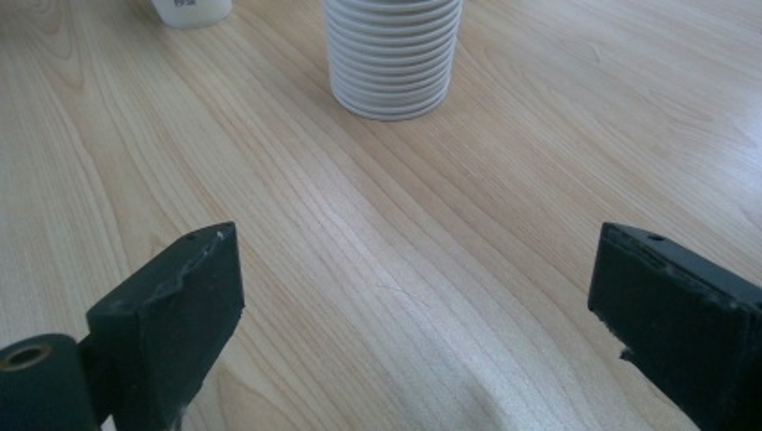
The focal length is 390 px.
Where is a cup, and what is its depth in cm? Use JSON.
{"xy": [392, 36], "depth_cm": 18.5}
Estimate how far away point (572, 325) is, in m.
0.16
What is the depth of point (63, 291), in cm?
16.5
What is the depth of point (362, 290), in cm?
16.6
